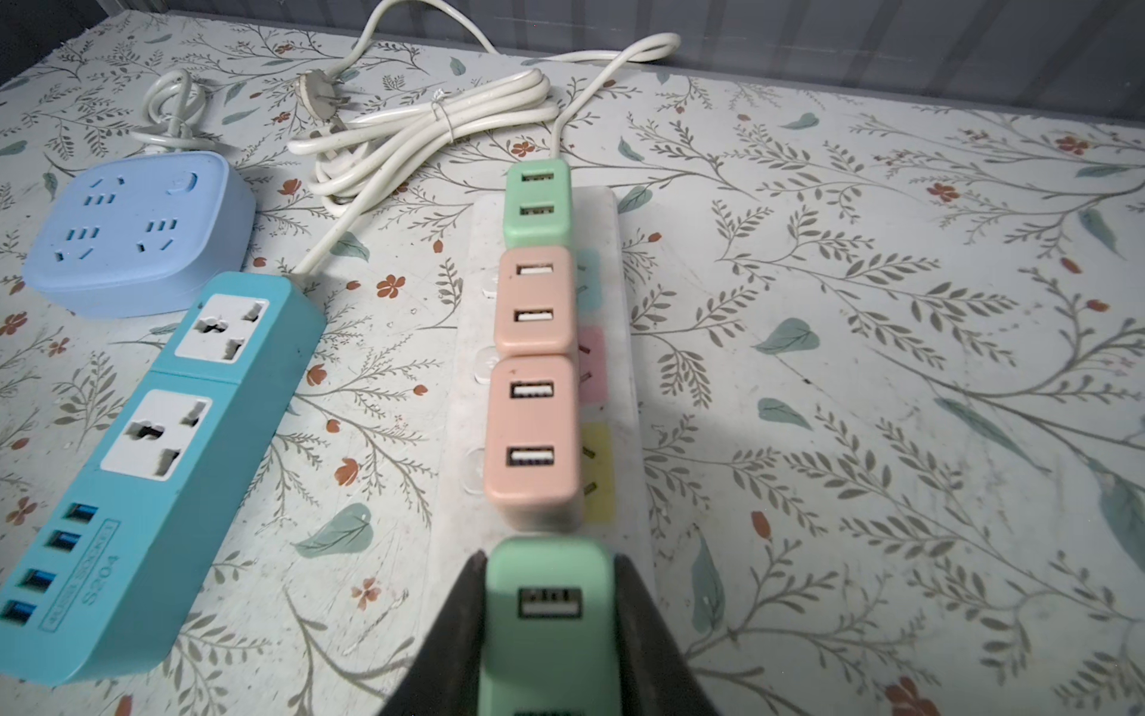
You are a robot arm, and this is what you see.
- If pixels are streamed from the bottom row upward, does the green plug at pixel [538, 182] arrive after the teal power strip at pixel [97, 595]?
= yes
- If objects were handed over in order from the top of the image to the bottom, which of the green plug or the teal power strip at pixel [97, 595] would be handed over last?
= the teal power strip
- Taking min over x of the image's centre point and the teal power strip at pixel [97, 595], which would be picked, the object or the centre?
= the object
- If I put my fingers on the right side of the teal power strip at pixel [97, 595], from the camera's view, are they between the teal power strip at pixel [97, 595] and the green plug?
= yes
